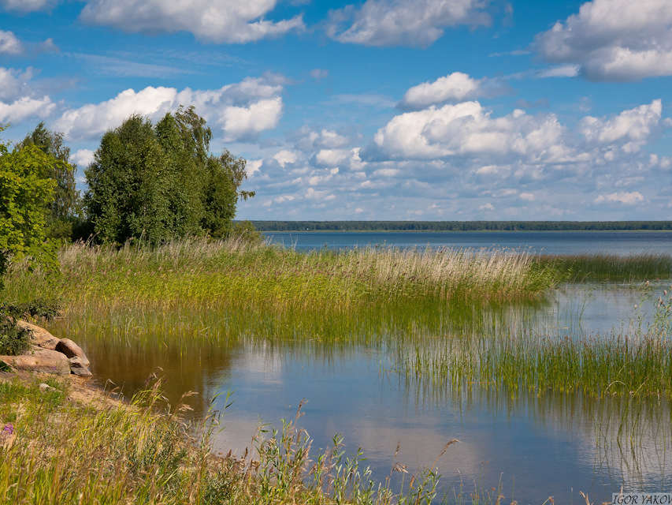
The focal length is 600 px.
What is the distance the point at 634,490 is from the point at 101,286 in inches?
512

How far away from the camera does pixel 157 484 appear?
152 inches

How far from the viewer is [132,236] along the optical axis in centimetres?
2298

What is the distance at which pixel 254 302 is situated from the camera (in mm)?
16058

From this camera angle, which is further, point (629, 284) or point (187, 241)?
point (629, 284)

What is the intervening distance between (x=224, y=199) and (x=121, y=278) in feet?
56.1

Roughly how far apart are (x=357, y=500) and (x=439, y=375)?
6.05 meters

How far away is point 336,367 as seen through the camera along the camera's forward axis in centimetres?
1090

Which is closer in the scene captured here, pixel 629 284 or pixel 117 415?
pixel 117 415

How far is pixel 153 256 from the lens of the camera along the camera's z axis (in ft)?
60.1

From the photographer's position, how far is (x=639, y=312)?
1688cm

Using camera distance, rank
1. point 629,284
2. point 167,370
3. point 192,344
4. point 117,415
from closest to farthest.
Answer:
point 117,415 → point 167,370 → point 192,344 → point 629,284

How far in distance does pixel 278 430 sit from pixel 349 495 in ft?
6.08

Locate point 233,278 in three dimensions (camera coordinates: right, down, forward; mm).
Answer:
(-2894, 724, 16916)

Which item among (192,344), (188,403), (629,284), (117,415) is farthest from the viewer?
(629,284)

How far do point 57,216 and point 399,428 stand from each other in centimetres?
4351

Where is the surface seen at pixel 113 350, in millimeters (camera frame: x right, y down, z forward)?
(-4329, 1912, 11611)

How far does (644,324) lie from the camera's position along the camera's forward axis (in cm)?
1458

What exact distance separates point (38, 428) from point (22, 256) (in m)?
4.46

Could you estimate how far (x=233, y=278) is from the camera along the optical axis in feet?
55.2

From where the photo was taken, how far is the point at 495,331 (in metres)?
13.6

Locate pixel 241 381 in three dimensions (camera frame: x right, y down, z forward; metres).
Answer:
(-1.52, 2.08, 9.66)

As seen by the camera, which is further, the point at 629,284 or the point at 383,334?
the point at 629,284
